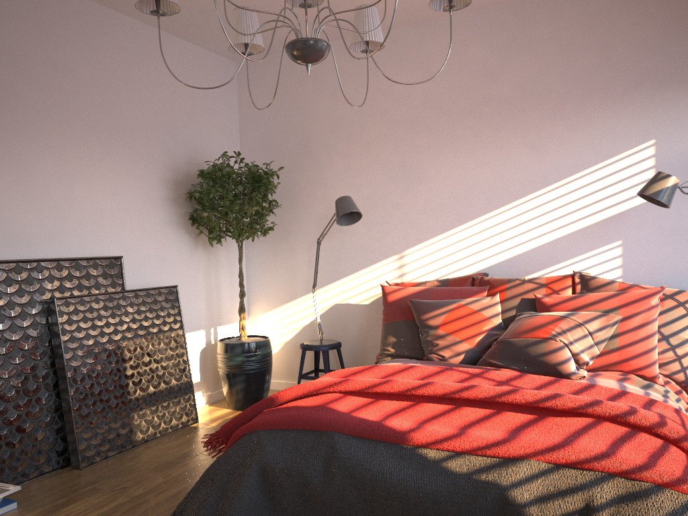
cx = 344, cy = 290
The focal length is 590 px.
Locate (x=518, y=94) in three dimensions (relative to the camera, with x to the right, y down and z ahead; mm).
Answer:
(1231, -1386, 4199)

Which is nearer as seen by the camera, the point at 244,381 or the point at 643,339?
the point at 643,339

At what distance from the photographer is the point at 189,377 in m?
4.37

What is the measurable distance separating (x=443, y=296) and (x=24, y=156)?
8.94ft

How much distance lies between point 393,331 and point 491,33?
2244 mm

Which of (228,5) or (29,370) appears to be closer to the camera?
(29,370)

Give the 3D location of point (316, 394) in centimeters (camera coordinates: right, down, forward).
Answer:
(-13, 50, 284)

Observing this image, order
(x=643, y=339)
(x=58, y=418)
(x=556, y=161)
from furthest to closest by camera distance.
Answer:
1. (x=556, y=161)
2. (x=58, y=418)
3. (x=643, y=339)

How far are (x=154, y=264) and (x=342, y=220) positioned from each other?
1.43 metres

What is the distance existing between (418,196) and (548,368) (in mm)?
1914

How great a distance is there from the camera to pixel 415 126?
14.9ft

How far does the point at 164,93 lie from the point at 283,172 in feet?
3.75

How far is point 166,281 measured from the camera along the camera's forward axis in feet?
14.8

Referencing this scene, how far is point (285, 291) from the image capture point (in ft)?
17.1

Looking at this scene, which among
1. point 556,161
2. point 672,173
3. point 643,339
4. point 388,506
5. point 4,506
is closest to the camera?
point 388,506

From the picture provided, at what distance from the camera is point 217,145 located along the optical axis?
503cm

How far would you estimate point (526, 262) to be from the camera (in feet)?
14.0

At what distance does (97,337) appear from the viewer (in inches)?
146

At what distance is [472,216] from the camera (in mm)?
4412

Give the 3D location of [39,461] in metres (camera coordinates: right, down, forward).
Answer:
(-1.74, 0.98, 3.40)

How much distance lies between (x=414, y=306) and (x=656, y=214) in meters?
1.68

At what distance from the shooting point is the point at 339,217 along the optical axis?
14.0 feet
